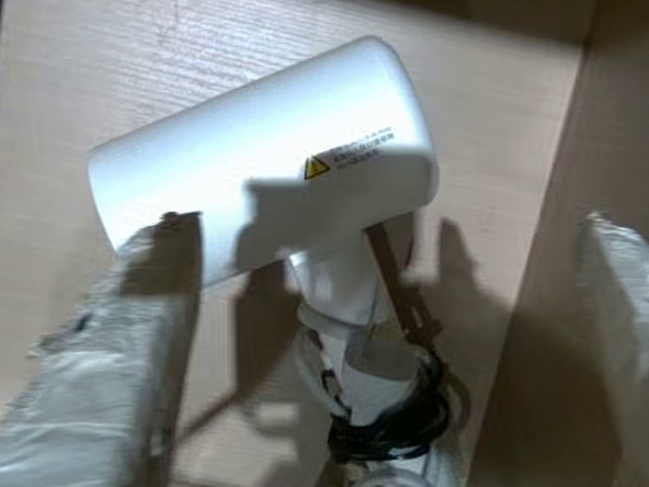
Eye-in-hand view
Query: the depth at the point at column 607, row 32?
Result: 26.4 cm
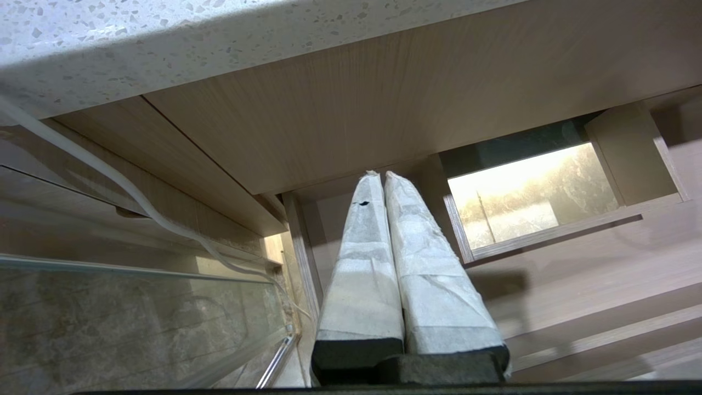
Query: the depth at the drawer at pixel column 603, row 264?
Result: 67.1 cm
